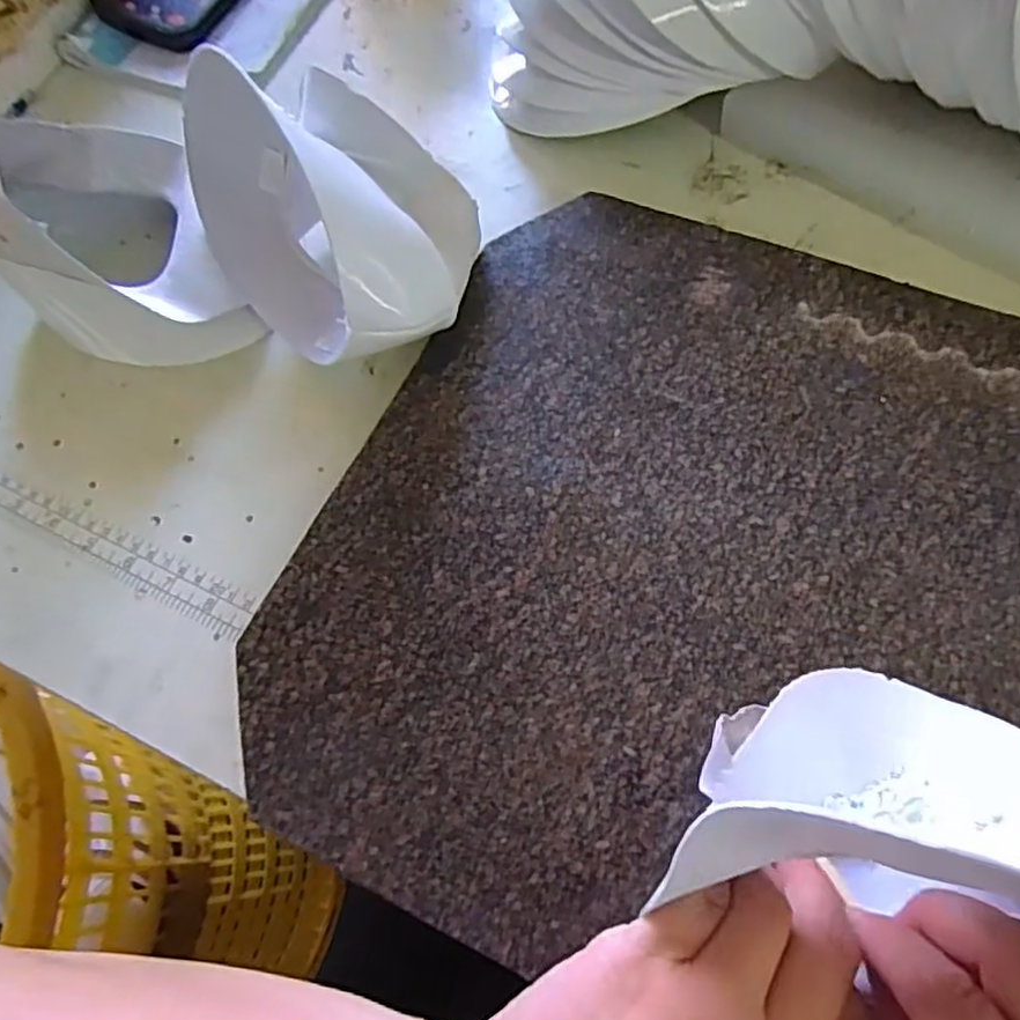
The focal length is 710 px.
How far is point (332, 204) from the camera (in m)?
0.304
